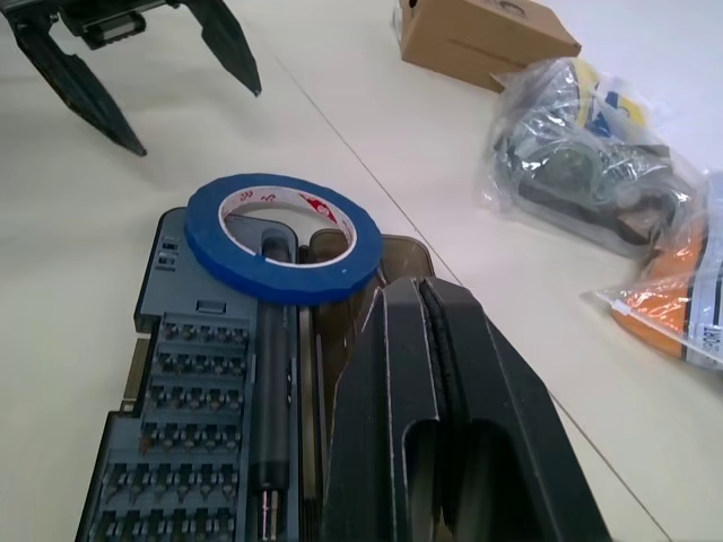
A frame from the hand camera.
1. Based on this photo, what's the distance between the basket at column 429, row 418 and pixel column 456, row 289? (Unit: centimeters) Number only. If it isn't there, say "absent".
absent
2. Report the depth value at pixel column 465, row 208. (Unit: centimeters) Number only.
41.6
